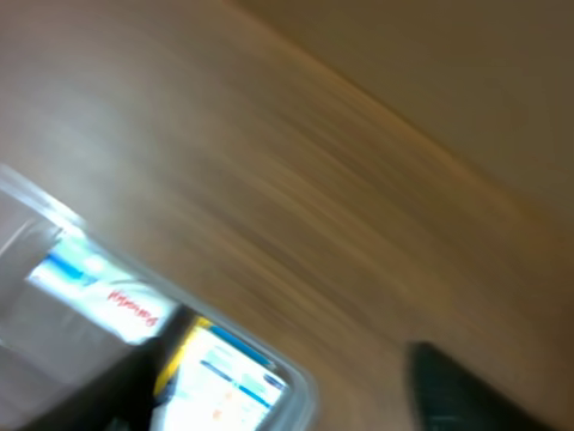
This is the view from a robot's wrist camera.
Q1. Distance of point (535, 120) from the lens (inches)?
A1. 15.1 in

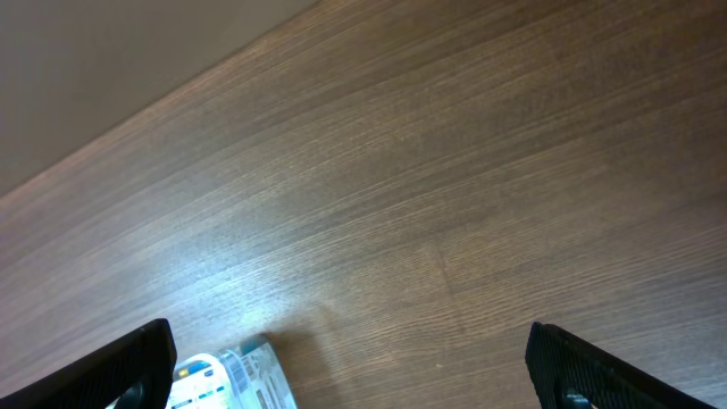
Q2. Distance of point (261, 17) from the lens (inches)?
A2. 15.5 in

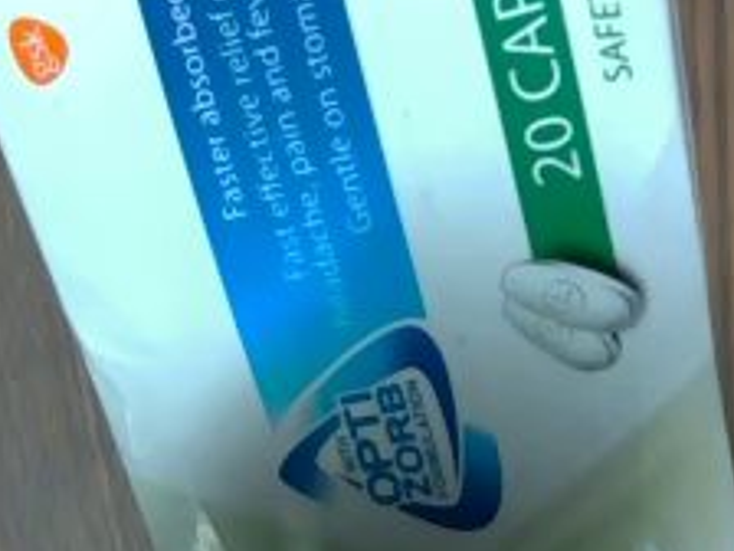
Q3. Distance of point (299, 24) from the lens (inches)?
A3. 3.0 in

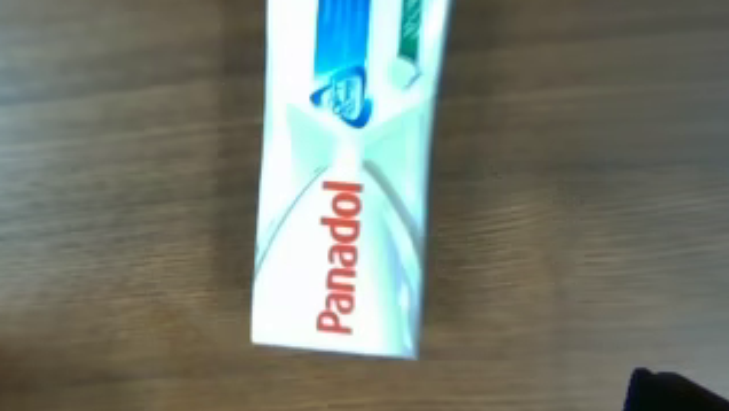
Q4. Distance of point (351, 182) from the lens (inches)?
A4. 8.4 in

